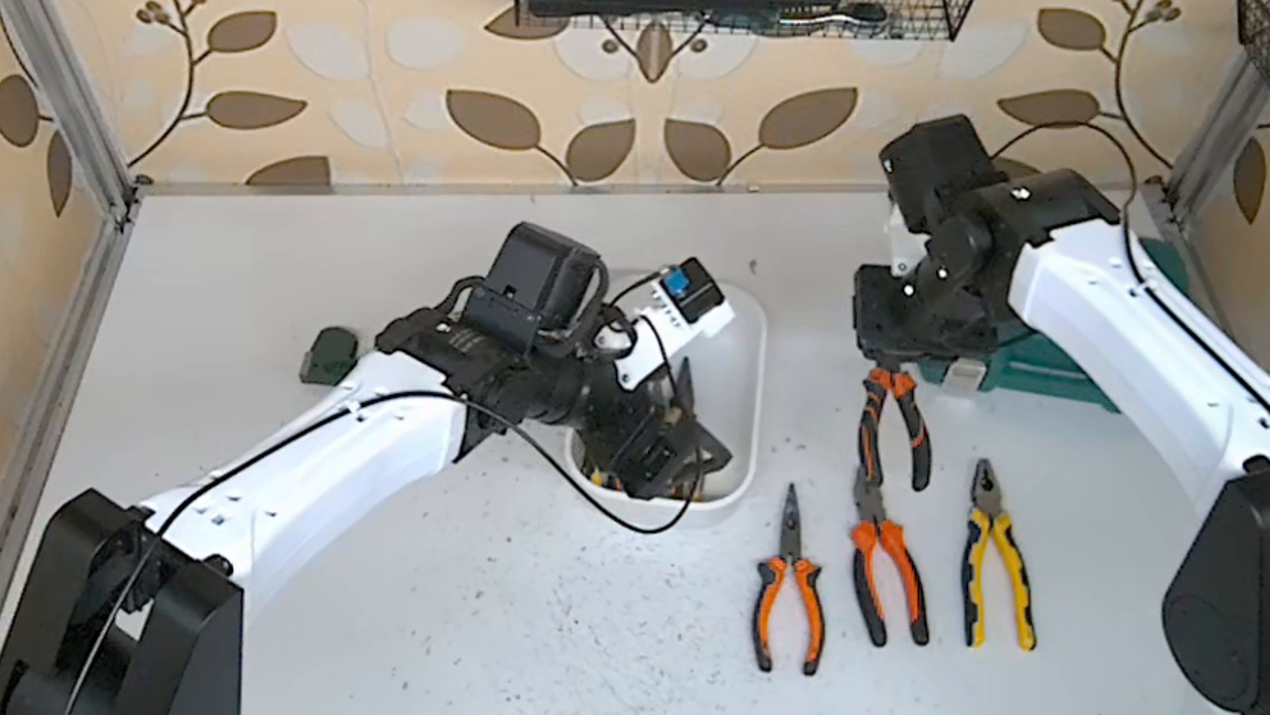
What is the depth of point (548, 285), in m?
0.687
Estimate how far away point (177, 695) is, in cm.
45.2
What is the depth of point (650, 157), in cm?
123.7
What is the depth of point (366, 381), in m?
0.594
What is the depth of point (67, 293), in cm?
119.8
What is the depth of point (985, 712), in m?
0.895
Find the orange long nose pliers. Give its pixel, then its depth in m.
(773, 569), 0.937 m
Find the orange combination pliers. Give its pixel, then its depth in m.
(872, 528), 0.962 m
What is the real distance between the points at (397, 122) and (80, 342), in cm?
40.0
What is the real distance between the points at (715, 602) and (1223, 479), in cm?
48.7
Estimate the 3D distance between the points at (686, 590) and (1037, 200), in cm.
45.4
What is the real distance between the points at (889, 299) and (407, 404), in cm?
39.5
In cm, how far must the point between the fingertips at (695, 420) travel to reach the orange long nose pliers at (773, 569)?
18.3
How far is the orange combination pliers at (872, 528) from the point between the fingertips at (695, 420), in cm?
23.0
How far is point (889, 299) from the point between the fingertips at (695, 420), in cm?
16.7
